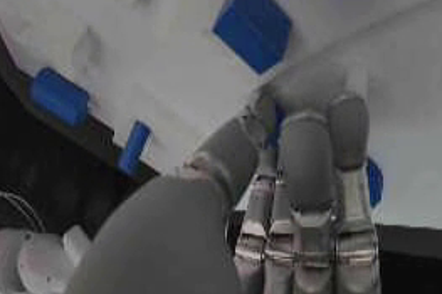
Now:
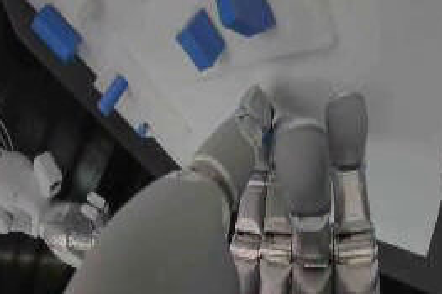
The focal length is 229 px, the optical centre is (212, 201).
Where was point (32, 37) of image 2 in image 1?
[39, 109]
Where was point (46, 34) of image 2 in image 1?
[49, 101]
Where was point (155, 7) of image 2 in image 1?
[166, 10]
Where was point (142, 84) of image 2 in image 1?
[168, 124]
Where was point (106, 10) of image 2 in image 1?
[105, 45]
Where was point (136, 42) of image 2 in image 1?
[150, 73]
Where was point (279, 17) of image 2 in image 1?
out of view
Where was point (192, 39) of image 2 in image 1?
[241, 21]
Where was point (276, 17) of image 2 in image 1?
out of view
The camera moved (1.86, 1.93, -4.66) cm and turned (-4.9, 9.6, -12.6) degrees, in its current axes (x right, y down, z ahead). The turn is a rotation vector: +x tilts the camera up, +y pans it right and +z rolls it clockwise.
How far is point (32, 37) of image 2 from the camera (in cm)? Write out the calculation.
Match in image 1: (39, 109)
Lens distortion: too large to triangulate
Depth ≈ 38.5 cm
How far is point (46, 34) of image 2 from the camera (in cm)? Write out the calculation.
Match in image 1: (49, 101)
Lens distortion: too large to triangulate
Depth ≈ 20.4 cm
